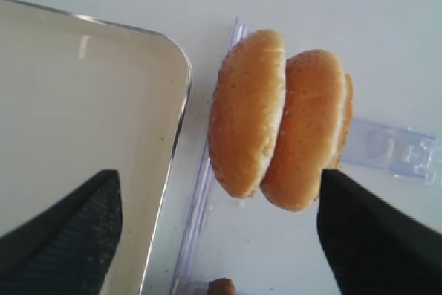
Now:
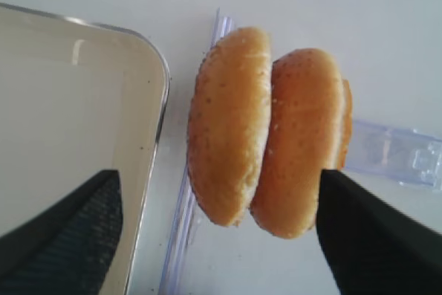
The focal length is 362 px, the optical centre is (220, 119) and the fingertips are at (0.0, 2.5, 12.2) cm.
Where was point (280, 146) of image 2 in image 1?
[290, 128]
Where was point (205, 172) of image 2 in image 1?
[228, 144]
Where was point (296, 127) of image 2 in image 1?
[304, 111]
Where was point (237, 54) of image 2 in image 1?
[257, 49]
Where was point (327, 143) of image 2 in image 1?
[331, 124]
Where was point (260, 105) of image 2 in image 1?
[276, 89]
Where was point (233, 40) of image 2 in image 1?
[254, 38]
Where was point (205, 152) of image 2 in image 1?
[229, 127]
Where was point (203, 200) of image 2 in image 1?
[223, 171]
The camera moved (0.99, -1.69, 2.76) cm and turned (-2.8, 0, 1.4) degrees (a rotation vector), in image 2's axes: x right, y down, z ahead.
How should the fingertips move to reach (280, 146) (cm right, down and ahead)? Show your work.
Match in image 1: (290, 128)
Lens distortion: small
Corrected for the turn = (290, 128) rotated by (2.8, 0, -1.4) degrees = (290, 109)
Shift in y = 109 − 146 = -37 px
Pixels from centre = 109 − 119 = -10 px
Depth = (focal length × move down − pixels from centre × move ahead) / shift = (362 × (-1.69) − (-10) × 2.76) / (-37) = (-611.78 − (-27.6)) / (-37) = -584.18 / (-37) = 15.8 cm
Right of the camera = (x − centre x) × depth / focal length = (280 − 220) × 15.8 / 362 = 2.6 cm
Down from the camera = (y − centre y) × depth / focal length = (146 − 119) × 15.8 / 362 = 1.2 cm
Offset = (right, down, depth) − fingertips = (2.6, 1.2, 15.8) − (0.0, 2.5, 12.2) = (2.6, -1.3, 3.6) cm
Would the fingertips close on that exact spot? no
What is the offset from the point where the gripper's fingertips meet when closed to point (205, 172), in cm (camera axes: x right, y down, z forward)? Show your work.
Match in image 1: (228, 144)
Lens distortion: small
Corrected for the turn = (228, 144) rotated by (2.8, 0, -1.4) degrees = (228, 126)
Shift in y = 126 − 172 = -46 px
Pixels from centre = 126 − 119 = 7 px
Depth = (focal length × move down − pixels from centre × move ahead) / shift = (362 × (-1.69) − 7 × 2.76) / (-46) = (-611.78 − 19.32) / (-46) = -631.1 / (-46) = 13.7 cm
Right of the camera = (x − centre x) × depth / focal length = (205 − 220) × 13.7 / 362 = -0.6 cm
Down from the camera = (y − centre y) × depth / focal length = (172 − 119) × 13.7 / 362 = 2.0 cm
Offset = (right, down, depth) − fingertips = (-0.6, 2.0, 13.7) − (0.0, 2.5, 12.2) = (-0.6, -0.5, 1.5) cm
Would the fingertips close on that exact spot? no
